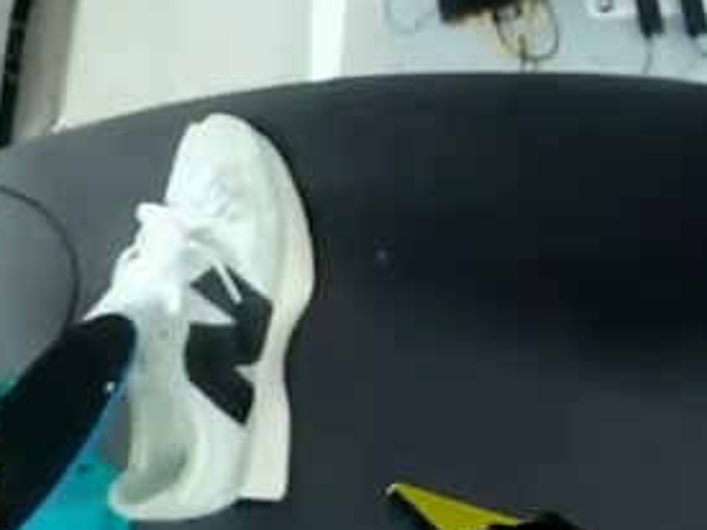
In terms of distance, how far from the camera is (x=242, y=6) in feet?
5.065

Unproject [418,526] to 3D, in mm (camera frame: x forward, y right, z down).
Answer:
(85, 14, 44)

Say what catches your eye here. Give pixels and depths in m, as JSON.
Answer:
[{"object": "shoe", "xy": [208, 318], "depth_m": 0.332}]

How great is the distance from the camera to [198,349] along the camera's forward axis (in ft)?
1.061

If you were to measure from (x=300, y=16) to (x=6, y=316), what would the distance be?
3.607 ft

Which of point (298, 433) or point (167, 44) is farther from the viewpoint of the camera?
point (167, 44)

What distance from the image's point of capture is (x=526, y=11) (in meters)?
0.899

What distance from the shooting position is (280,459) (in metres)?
0.367

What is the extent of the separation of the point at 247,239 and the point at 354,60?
940 mm

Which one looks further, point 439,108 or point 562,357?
point 439,108

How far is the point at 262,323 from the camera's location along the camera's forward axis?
13.65 inches

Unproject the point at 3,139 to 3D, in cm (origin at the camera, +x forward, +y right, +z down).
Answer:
(274.9, -208.4, -81.8)

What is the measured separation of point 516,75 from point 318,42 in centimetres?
113.7

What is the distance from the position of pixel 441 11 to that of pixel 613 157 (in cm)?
86.5

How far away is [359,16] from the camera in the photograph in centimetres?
115.2

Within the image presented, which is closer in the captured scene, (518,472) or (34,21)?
(518,472)

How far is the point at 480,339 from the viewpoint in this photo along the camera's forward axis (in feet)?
0.978

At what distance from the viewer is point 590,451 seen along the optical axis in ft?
0.838
